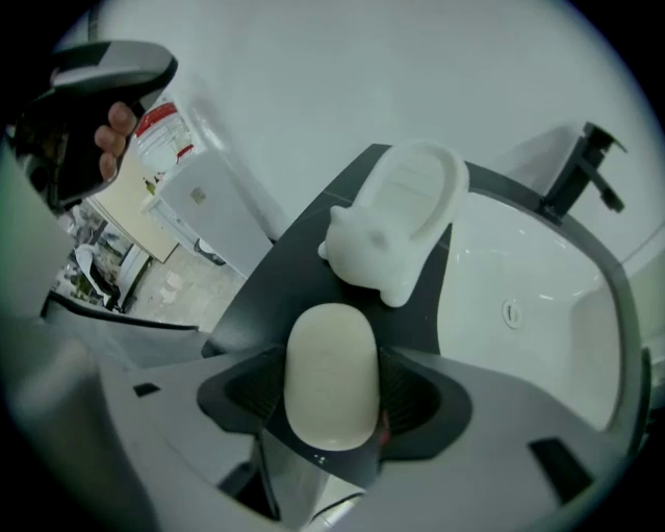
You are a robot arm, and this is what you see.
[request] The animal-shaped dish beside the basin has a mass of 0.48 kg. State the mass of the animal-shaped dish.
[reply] 0.48 kg
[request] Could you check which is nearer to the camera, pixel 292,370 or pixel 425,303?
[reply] pixel 292,370
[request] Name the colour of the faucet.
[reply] Black
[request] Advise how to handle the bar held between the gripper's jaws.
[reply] Hold it with a gentle, even grip, since a smooth bar can slip out if squeezed too hard.
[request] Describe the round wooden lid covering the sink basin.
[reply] There is no wooden lid on the basin; it is open, and its drain is visible.
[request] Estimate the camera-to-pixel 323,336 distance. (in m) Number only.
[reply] 0.086
